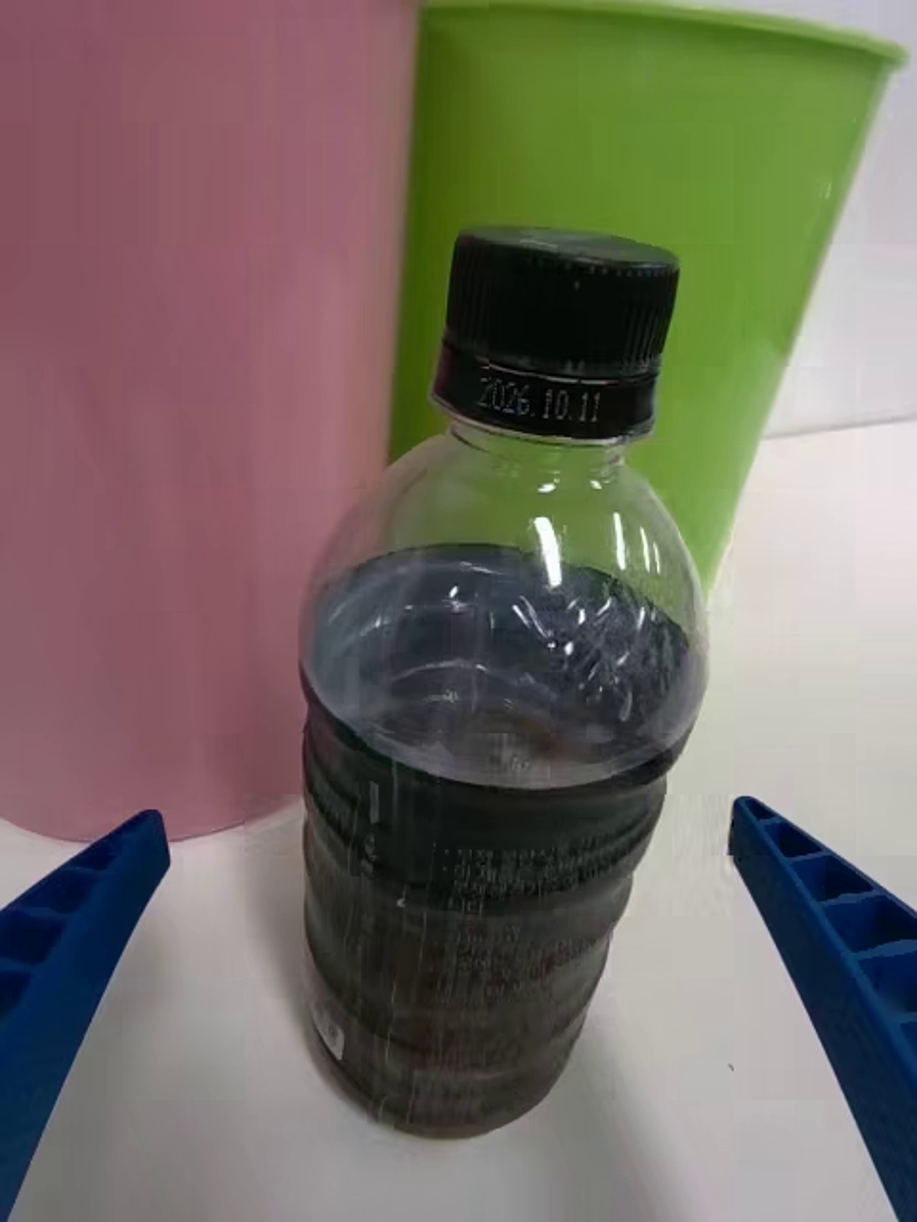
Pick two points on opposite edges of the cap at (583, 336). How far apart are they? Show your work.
True size: about 2.9 cm
Opposite edges: (447, 316), (661, 349)
Size in the image = sqrt((661 - 447)^2 + (349 - 316)^2) = 217 px
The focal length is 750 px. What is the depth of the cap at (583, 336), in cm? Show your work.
Distance from the camera = focal length * true size / size in the image = 750 * 2.9 / 217 = 10.0 cm
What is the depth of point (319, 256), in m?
0.16
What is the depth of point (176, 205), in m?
0.14
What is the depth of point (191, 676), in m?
0.20
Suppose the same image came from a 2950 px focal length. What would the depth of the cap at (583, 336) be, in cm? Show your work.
Distance from the camera = focal length * true size / size in the image = 2950 * 2.9 / 217 = 39.4 cm
